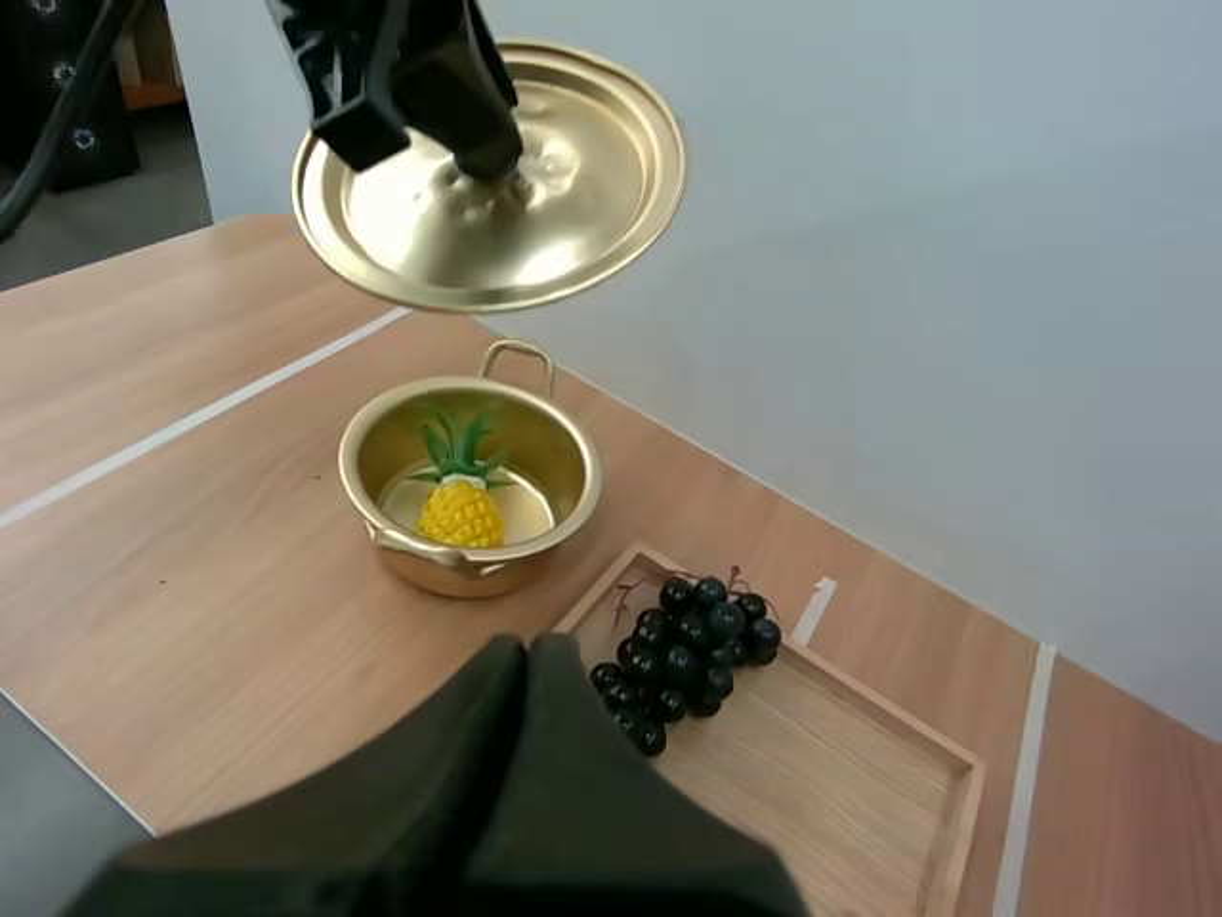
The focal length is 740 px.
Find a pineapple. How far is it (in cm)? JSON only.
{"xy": [461, 514], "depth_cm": 46.3}
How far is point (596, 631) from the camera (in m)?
0.472
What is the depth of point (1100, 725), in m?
0.514
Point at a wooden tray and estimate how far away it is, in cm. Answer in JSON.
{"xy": [808, 763], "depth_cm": 43.9}
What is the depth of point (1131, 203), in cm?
38.8
